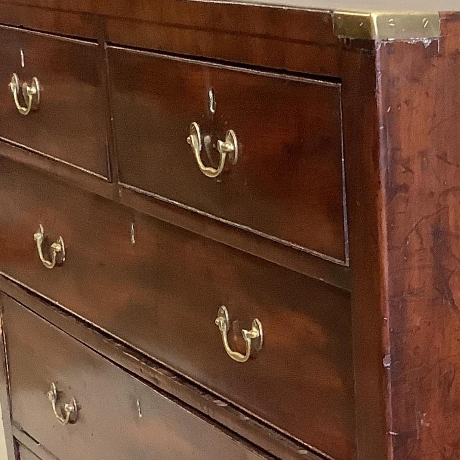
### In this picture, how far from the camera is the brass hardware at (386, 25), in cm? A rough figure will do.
I'd say 189 cm.

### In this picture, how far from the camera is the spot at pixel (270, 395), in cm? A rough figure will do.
I'd say 222 cm.

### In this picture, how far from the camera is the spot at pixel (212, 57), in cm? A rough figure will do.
I'd say 214 cm.

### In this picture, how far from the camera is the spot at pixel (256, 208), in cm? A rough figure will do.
I'd say 213 cm.

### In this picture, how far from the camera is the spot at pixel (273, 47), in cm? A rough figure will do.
I'd say 203 cm.

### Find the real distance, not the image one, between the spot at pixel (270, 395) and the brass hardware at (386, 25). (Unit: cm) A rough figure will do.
About 48 cm.

